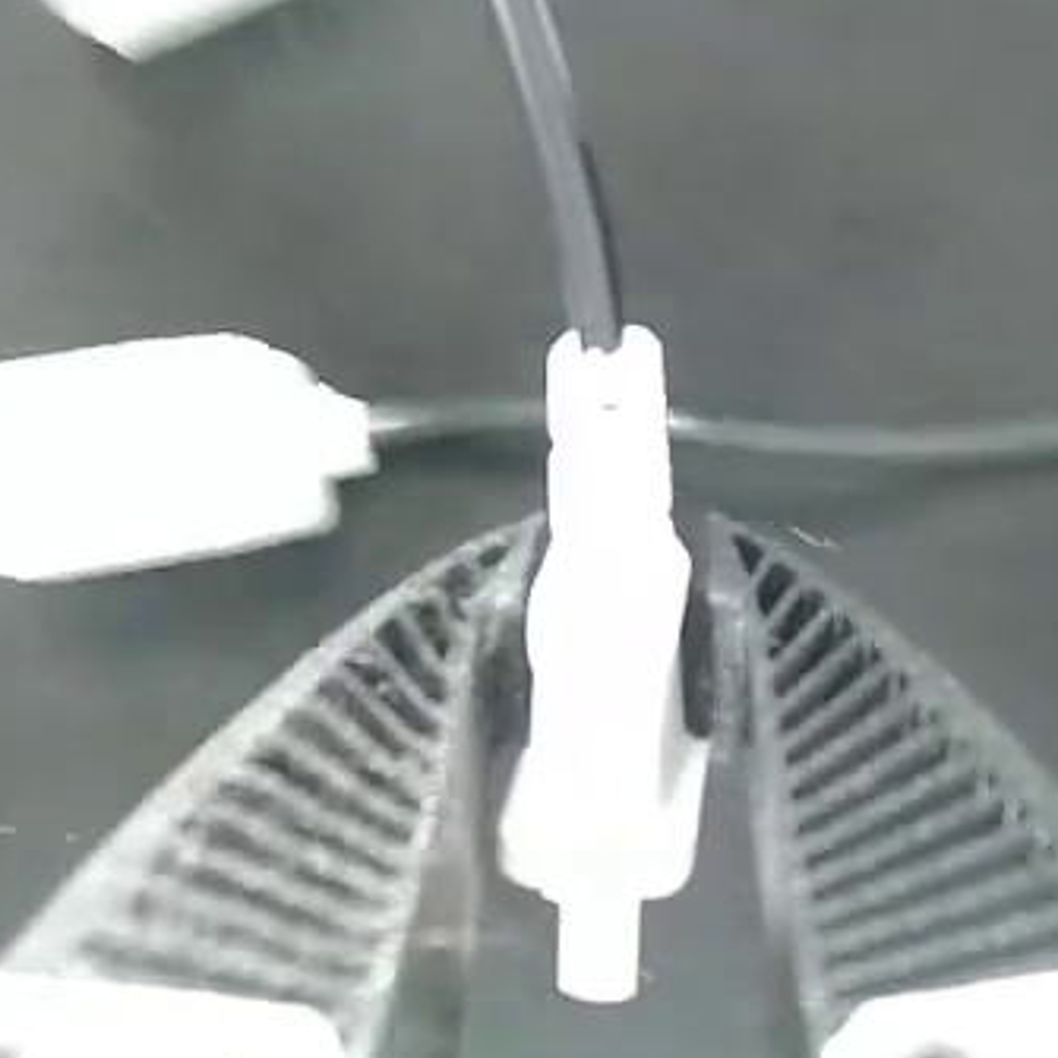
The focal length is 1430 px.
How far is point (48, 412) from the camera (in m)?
0.21
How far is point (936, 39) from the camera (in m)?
0.25
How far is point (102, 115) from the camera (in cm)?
24.3
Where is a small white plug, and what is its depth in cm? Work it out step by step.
Pixel: (131, 456)
Endpoints: (136, 341), (167, 563)
Apparent size = sqrt((167 - 136)^2 + (563 - 341)^2) = 224 px
Real size ≈ 3.3 cm
Distance from the camera = focal length * real size / apparent size = 1430 * 3.3 / 224 = 21.1 cm
